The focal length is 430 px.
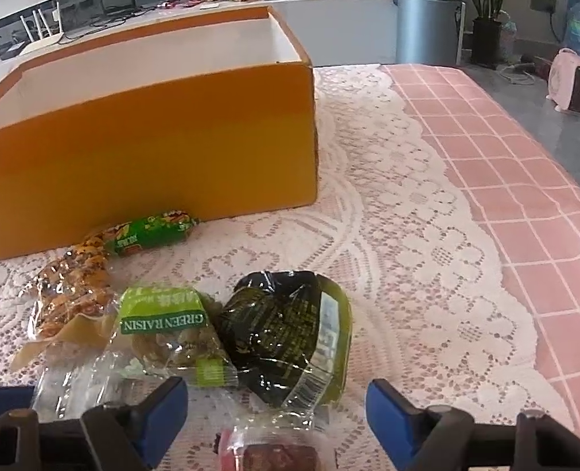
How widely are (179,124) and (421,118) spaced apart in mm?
282

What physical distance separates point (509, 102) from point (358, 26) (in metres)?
0.65

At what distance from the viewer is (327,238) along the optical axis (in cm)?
30.4

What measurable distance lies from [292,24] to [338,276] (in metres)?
1.54

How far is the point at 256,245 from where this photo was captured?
30.4 centimetres

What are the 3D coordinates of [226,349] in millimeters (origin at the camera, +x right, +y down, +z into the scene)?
(-32, 58, 213)

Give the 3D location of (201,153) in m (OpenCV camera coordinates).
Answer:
(-0.060, -0.057, 0.287)

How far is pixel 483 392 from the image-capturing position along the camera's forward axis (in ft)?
0.68

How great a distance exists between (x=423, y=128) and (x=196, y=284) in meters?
0.29

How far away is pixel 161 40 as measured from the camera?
414 millimetres

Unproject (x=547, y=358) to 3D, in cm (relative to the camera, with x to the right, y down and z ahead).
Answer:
(15.6, 7.0, 21.8)

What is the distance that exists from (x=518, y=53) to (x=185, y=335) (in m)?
2.25

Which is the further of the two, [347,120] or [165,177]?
[347,120]

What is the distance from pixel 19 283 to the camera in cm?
29.2

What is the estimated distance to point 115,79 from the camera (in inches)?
16.97

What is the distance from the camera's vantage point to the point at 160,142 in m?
0.28

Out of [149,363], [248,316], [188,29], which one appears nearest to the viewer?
[149,363]

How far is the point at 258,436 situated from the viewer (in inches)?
6.56

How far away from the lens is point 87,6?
1.57 m

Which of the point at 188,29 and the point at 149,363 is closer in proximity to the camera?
the point at 149,363

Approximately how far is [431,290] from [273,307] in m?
0.11

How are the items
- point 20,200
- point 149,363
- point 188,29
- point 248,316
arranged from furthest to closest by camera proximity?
point 188,29, point 20,200, point 248,316, point 149,363
